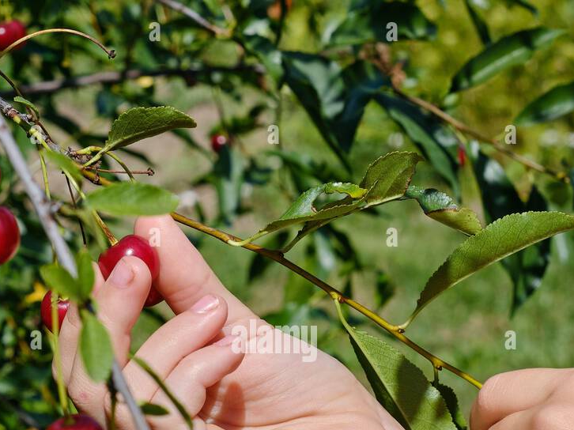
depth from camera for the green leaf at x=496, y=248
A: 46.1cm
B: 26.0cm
A: 46.1cm
